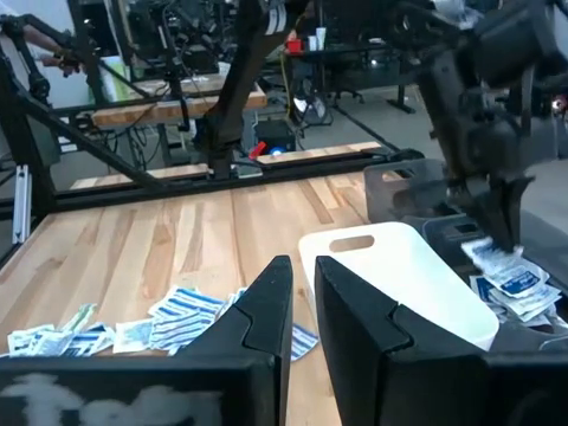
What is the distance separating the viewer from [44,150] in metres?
0.740

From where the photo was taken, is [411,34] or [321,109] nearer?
[411,34]

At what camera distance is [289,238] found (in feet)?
2.000

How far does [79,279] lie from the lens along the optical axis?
1.801ft

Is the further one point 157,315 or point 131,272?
point 131,272

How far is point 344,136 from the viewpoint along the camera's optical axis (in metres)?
3.890

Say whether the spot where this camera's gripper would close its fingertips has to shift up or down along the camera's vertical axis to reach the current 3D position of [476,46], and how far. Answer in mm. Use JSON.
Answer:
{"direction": "up", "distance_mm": 165}

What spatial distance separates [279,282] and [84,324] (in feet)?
1.518

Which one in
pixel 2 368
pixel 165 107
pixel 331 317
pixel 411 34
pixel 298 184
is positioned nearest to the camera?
pixel 2 368

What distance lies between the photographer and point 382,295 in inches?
3.20

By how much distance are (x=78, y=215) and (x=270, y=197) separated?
1.249 ft

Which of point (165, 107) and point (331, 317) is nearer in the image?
point (331, 317)

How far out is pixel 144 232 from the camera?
2.186ft

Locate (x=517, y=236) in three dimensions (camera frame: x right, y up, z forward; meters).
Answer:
(0.236, -0.023, 0.393)

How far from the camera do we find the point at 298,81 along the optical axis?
423.4 centimetres

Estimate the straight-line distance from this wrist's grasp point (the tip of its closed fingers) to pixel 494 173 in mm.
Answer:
320

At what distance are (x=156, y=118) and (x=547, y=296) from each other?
1719 mm

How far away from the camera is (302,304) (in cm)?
46.8

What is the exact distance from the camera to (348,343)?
77 mm

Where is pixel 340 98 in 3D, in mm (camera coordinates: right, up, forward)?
(729, 1485, 5022)

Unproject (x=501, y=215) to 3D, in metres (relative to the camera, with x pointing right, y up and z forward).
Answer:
(0.214, -0.003, 0.383)

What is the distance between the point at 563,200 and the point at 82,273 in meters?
2.766

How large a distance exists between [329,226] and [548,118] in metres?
0.358

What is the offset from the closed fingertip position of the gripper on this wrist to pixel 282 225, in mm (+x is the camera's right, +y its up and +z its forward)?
(-11, -3, 542)

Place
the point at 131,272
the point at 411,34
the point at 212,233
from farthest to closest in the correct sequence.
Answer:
the point at 212,233 → the point at 131,272 → the point at 411,34

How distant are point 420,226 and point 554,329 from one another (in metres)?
0.166

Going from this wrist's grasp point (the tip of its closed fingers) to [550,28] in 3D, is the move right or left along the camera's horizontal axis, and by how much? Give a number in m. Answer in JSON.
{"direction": "right", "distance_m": 0.201}
